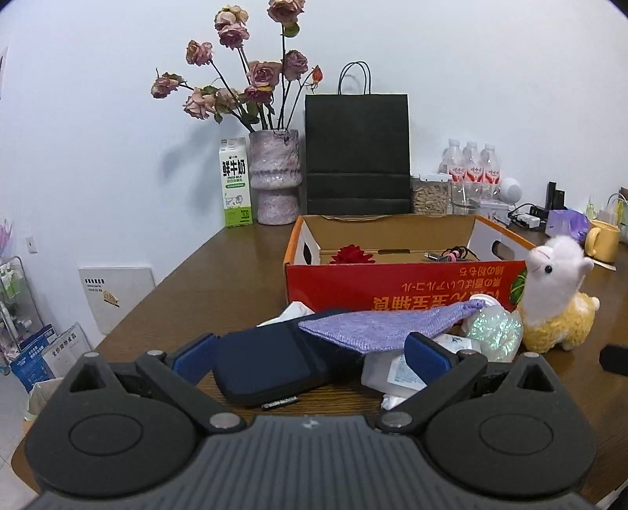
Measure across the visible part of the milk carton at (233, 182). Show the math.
True span: about 7.3 cm
Edge pixels: (221, 183), (249, 181)
Apparent span = sqrt((249 - 221)^2 + (183 - 181)^2) = 28 px
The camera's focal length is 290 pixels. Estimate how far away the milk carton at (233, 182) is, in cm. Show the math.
Distance from the camera = focal length * true span / apparent span = 290 * 7.3 / 28 = 75.6 cm
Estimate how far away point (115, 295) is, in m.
1.004
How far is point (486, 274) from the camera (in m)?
0.282
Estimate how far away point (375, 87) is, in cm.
70.2
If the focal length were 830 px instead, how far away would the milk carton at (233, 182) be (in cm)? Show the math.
Distance from the camera = focal length * true span / apparent span = 830 * 7.3 / 28 = 216.4 cm
